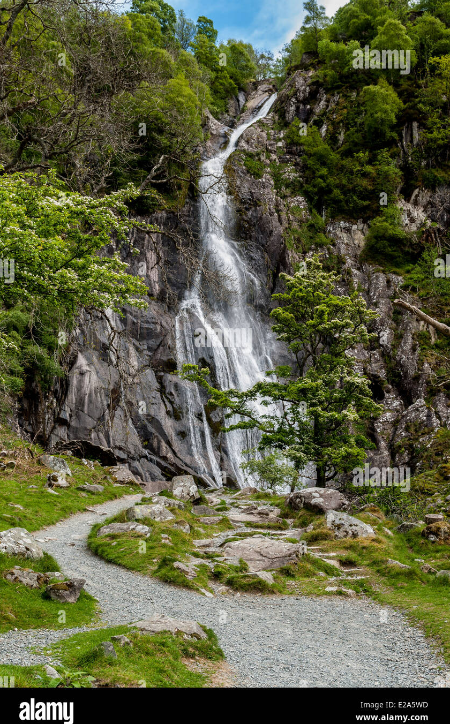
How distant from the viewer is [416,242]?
41.1 m

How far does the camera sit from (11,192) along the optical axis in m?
9.38

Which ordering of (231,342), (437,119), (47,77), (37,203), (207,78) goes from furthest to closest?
(207,78), (437,119), (231,342), (47,77), (37,203)

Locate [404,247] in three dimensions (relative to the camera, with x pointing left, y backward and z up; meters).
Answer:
(-16.32, -41.52, 10.43)

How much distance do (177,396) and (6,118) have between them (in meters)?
19.9

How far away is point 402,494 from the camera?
17924 millimetres

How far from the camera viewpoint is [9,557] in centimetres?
855

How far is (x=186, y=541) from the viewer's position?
13181 millimetres

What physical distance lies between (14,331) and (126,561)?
42.0ft

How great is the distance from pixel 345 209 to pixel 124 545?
41478mm

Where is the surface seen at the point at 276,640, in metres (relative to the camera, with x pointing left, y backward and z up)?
(-0.85, -7.60, -4.65)

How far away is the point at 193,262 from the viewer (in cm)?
1915

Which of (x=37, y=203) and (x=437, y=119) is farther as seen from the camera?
(x=437, y=119)

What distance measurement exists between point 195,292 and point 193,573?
28461 millimetres

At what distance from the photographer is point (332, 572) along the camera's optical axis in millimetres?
11669

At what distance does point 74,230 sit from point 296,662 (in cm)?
942

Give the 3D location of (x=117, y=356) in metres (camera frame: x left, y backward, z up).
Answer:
(3.79, -16.02, 0.18)

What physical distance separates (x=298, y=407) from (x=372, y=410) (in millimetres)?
3140

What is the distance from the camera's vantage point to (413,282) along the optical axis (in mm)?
37852

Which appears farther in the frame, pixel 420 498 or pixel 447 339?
pixel 447 339

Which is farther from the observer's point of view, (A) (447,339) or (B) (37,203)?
(A) (447,339)

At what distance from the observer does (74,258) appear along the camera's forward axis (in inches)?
399

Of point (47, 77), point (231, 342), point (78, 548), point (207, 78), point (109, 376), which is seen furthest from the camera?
point (207, 78)
